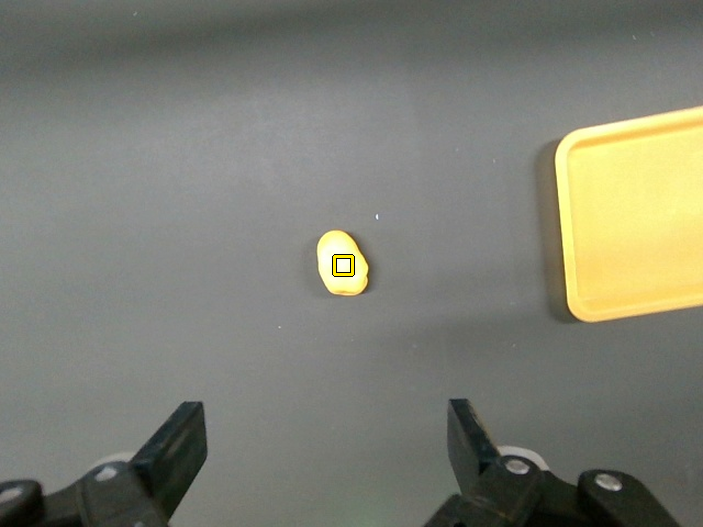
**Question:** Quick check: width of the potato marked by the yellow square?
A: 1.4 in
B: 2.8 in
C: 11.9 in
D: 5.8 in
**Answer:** B: 2.8 in

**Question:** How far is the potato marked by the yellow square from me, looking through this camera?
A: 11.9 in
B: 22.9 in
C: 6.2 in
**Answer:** B: 22.9 in

